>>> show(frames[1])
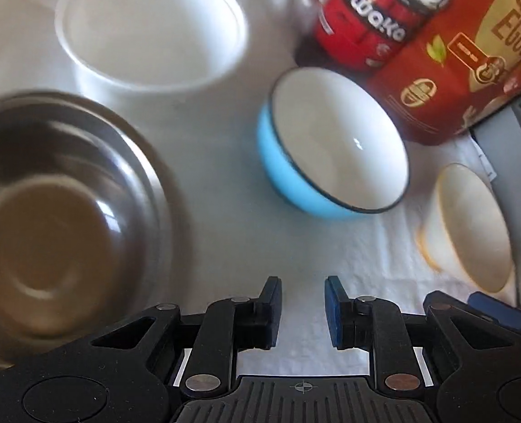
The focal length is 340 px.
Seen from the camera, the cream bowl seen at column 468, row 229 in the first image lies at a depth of 36.3 centimeters.
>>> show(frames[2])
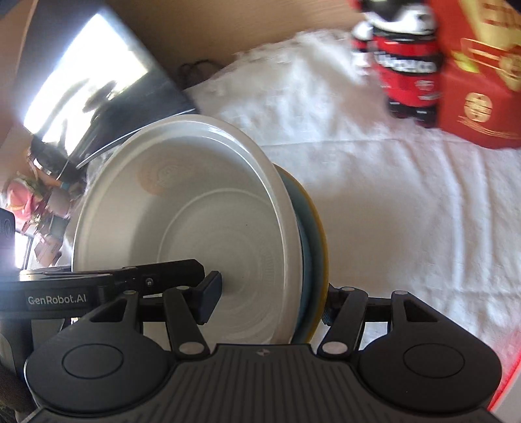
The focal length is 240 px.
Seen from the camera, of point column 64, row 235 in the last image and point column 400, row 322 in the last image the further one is point column 64, row 235 in the last image.
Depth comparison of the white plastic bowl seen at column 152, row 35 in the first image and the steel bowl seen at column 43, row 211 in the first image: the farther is the white plastic bowl.
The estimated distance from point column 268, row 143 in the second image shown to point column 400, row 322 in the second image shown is 36.2 centimeters.
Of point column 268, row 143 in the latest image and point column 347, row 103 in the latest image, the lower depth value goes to point column 347, row 103 in the latest image.
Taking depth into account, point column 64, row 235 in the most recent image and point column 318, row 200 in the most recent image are 92.1 centimeters apart.
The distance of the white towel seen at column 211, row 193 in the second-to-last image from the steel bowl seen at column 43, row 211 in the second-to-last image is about 13.1 centimeters.
